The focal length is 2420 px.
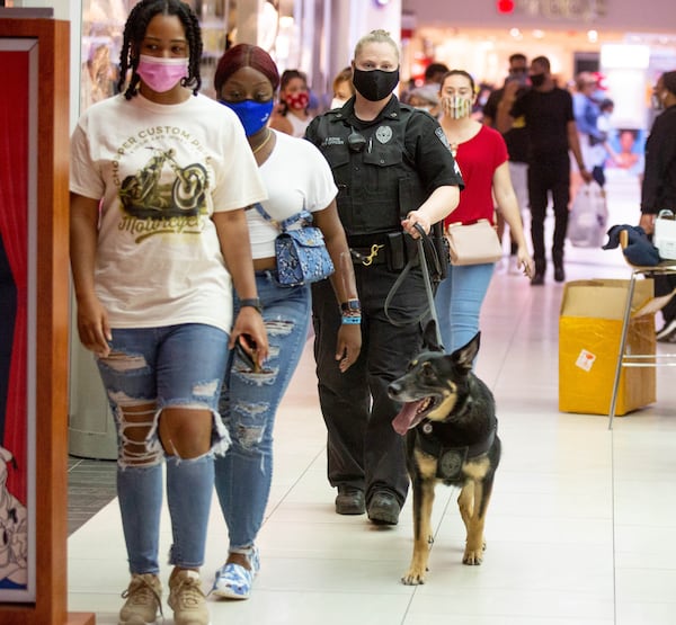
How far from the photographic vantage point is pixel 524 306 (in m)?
19.1

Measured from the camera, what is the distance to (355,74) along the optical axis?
8.07 meters

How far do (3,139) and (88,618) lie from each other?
4.15 ft

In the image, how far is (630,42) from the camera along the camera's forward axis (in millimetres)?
42217

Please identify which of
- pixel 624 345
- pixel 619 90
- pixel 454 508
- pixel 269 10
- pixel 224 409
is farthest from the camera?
pixel 619 90

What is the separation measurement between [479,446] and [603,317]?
15.4 feet

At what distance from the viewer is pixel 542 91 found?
2164 cm

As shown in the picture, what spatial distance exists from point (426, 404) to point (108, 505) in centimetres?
203

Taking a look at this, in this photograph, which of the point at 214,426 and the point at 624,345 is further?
the point at 624,345

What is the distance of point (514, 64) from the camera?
24.4 m

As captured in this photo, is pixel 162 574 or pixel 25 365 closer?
pixel 25 365

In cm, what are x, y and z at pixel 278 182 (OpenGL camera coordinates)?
(-16, 36, -670)

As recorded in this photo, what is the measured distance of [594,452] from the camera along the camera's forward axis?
408 inches

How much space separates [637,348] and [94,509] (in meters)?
4.19

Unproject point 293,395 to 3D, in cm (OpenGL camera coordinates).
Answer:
(-23, -44, -1262)

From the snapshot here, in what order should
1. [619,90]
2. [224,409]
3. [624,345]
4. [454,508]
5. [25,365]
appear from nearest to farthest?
1. [25,365]
2. [224,409]
3. [454,508]
4. [624,345]
5. [619,90]

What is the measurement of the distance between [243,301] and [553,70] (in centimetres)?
3843

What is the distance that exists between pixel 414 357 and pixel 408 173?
663mm

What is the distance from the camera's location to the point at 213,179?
604cm

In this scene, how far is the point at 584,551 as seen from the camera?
777 cm

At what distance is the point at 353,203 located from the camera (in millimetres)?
8075

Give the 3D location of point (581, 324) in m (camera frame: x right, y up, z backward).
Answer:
(1.19, -0.06, -11.83)

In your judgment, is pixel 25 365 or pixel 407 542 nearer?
pixel 25 365
